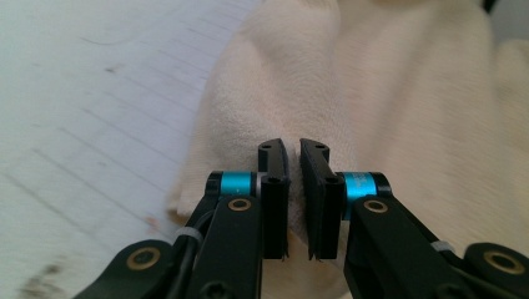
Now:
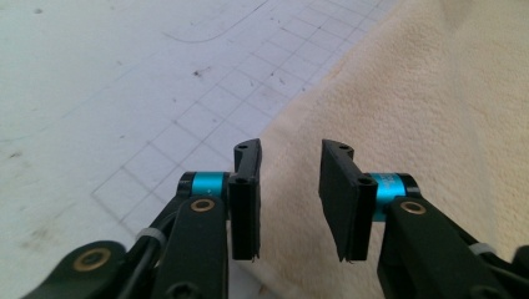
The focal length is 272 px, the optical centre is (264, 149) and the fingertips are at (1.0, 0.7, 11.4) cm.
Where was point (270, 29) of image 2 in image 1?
[178, 30]
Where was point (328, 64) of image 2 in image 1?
[225, 56]
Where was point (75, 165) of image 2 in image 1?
out of view
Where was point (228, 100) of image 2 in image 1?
[138, 90]
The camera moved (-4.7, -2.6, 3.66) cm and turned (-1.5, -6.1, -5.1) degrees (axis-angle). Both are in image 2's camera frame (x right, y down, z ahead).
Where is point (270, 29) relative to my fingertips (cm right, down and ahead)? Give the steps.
Same point in image 1: (178, 30)
Lens distortion: small
Without the rotation = (178, 30) rotated by (1.5, 6.1, 5.1) degrees = (219, 19)
Shift in x = 219 - 270 = -51 px
Pixels from centre = 219 - 264 = -45 px
Depth = (focal length * move right - pixels from centre * move ahead) / shift = (272 * (-4.7) - (-45) * 3.66) / (-51) = (-1278.4 - (-164.7)) / (-51) = -1113.7 / (-51) = 21.8 cm
Right of the camera = (x - centre x) * depth / focal length = (270 - 264) * 21.8 / 272 = 0.5 cm
Down from the camera = (y - centre y) * depth / focal length = (29 - 149) * 21.8 / 272 = -9.6 cm
Offset = (right, down, depth) - fingertips = (0.5, -9.6, 21.8) - (1.0, 0.7, 11.4) = (-0.5, -10.3, 10.4) cm
Between the fingers? no
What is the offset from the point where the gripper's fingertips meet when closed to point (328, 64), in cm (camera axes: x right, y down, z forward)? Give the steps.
Same point in image 1: (225, 56)
Lens distortion: small
Without the rotation = (225, 56) rotated by (1.5, 6.1, 5.1) degrees = (263, 47)
Shift in x = 263 - 328 = -65 px
Pixels from centre = 263 - 264 = -1 px
Depth = (focal length * move right - pixels from centre * move ahead) / shift = (272 * (-4.7) - (-1) * 3.66) / (-65) = (-1278.4 - (-3.66)) / (-65) = -1274.74 / (-65) = 19.6 cm
Right of the camera = (x - centre x) * depth / focal length = (328 - 264) * 19.6 / 272 = 4.6 cm
Down from the camera = (y - centre y) * depth / focal length = (64 - 149) * 19.6 / 272 = -6.1 cm
Offset = (right, down, depth) - fingertips = (4.6, -6.1, 19.6) - (1.0, 0.7, 11.4) = (3.6, -6.8, 8.2) cm
Between the fingers? no
